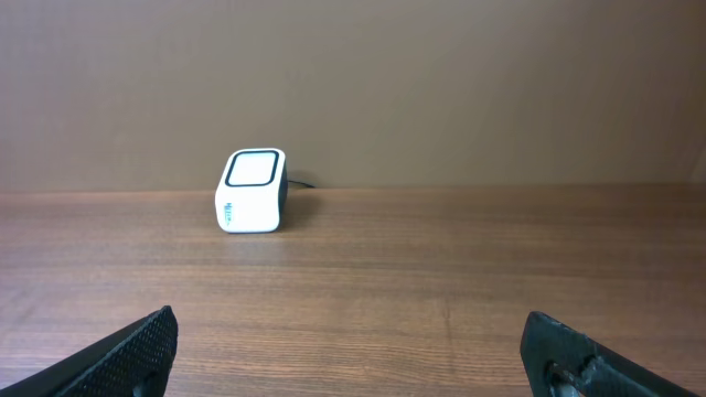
Right now, the white barcode scanner is 423 mm from the gripper tips.
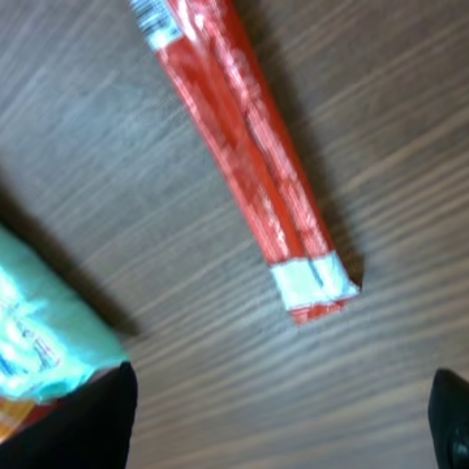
Right now, the red packet at pixel x=192, y=28 is 99 mm from the gripper tips.
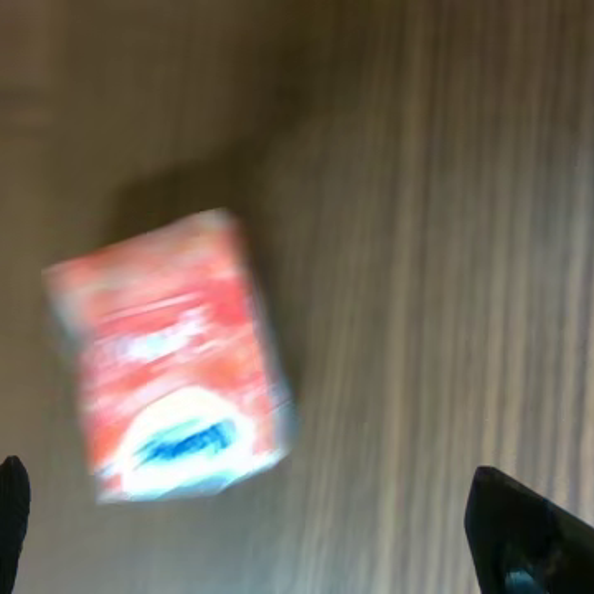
Right now, the red packet is 56 mm from the gripper tips.
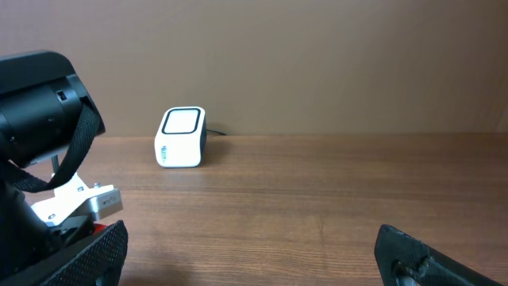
Right now, the white barcode scanner is 423 mm from the gripper tips.
